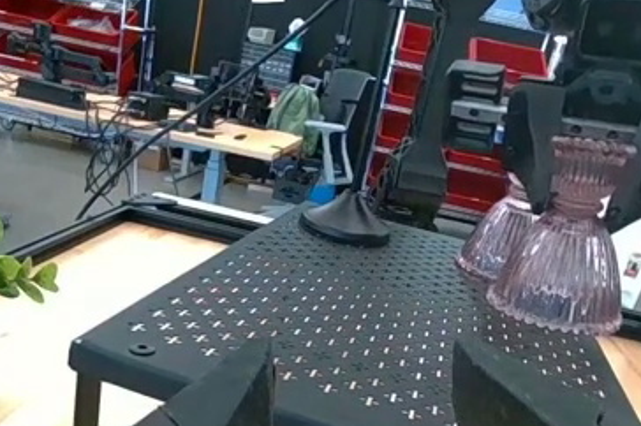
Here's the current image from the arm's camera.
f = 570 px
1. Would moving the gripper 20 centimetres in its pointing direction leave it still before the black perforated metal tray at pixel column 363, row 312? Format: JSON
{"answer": false}
